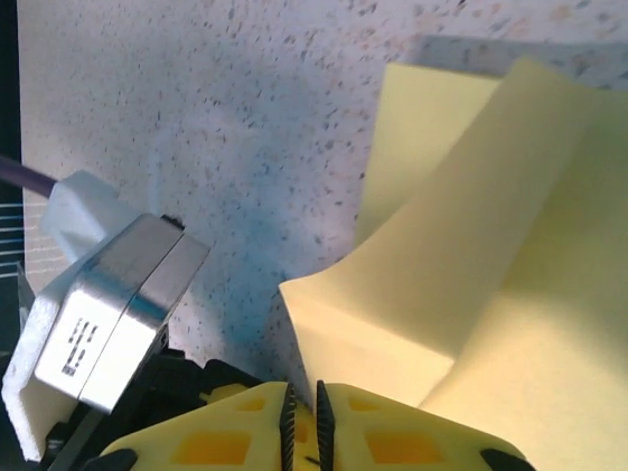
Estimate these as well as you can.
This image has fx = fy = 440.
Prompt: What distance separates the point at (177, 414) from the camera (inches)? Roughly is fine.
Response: The point at (177, 414) sits about 6 inches away.

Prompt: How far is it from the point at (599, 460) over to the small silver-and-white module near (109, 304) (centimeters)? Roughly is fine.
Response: Around 12 centimeters, point to point.

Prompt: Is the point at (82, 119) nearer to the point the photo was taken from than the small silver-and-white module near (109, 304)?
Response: No.

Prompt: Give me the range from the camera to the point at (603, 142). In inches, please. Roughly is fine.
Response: 4 inches.

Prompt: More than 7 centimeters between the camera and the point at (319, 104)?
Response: Yes.

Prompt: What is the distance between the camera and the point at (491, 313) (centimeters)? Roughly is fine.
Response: Somewhere near 12 centimeters.

